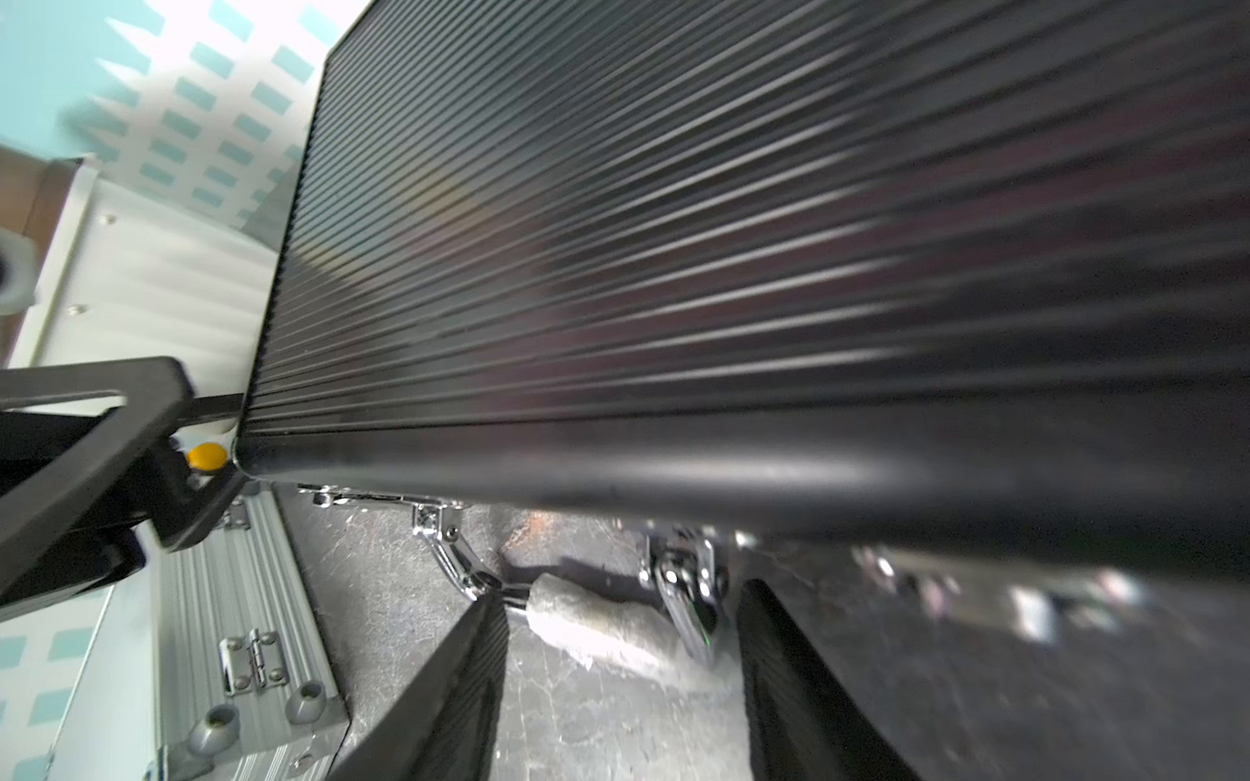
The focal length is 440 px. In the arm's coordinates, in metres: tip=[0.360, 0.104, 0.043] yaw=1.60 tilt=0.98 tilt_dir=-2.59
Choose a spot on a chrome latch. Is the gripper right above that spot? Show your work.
Chrome latch: at (683, 589)
Spot straight below the gripper: (669, 616)
Gap right in the picture: about 0.005 m
Gap up in the picture: about 0.007 m
Picture right, in the arm's axes = (cos(yaw), sin(yaw)) = (cos(1.60), sin(1.60)) = (-0.029, 1.000)
Picture up, in the arm's axes = (-sin(yaw), cos(yaw)) = (-1.000, -0.029)
Move = gap right * picture right + gap up * picture up = 0.005 * (-0.029, 1.000) + 0.007 * (-1.000, -0.029) = (-0.007, 0.005) m
Goal = tip + move = (0.360, 0.104) + (-0.007, 0.005) = (0.353, 0.109) m
Distance to move = sqrt((-0.007)^2 + 0.005^2) = 0.009 m
Lined up (within 0.02 m)? 0.009 < 0.02, so yes
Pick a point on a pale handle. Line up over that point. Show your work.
Pale handle: at (588, 624)
Spot straight below the gripper: (669, 616)
Gap right in the picture: about -0.028 m
Gap up in the picture: about -0.004 m
Picture right, in the arm's axes = (cos(yaw), sin(yaw)) = (cos(1.60), sin(1.60)) = (-0.029, 1.000)
Picture up, in the arm's axes = (-sin(yaw), cos(yaw)) = (-1.000, -0.029)
Move = gap right * picture right + gap up * picture up = -0.028 * (-0.029, 1.000) + (-0.004) * (-1.000, -0.029) = (0.005, -0.028) m
Goal = tip + move = (0.360, 0.104) + (0.005, -0.028) = (0.365, 0.076) m
Distance to move = sqrt(0.005^2 + (-0.028)^2) = 0.028 m
Lined up to begin with (within 0.02 m)? 0.028 >= 0.02, so no
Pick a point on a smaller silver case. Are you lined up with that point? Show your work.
Smaller silver case: at (222, 609)
Spot straight below the gripper: (669, 616)
Gap right in the picture: about -0.241 m
Gap up in the picture: about -0.014 m
Picture right, in the arm's axes = (cos(yaw), sin(yaw)) = (cos(1.60), sin(1.60)) = (-0.029, 1.000)
Picture up, in the arm's axes = (-sin(yaw), cos(yaw)) = (-1.000, -0.029)
Move = gap right * picture right + gap up * picture up = -0.241 * (-0.029, 1.000) + (-0.014) * (-1.000, -0.029) = (0.021, -0.241) m
Goal = tip + move = (0.360, 0.104) + (0.021, -0.241) = (0.381, -0.137) m
Distance to move = sqrt(0.021^2 + (-0.241)^2) = 0.242 m
Lined up (within 0.02 m)? 0.242 >= 0.02, so no
